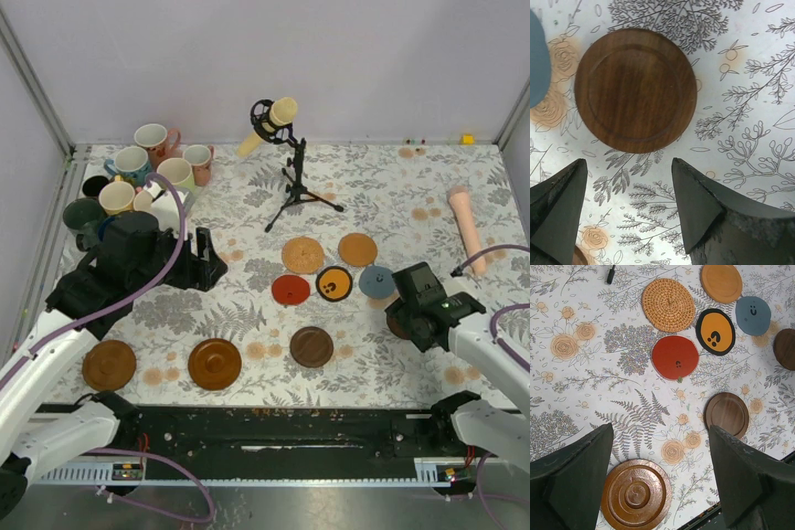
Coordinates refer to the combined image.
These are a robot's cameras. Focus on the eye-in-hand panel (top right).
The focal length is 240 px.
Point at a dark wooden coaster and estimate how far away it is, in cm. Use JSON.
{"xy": [635, 90], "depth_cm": 17.0}
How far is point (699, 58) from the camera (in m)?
0.16
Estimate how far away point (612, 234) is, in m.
0.23
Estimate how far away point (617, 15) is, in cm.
16.0
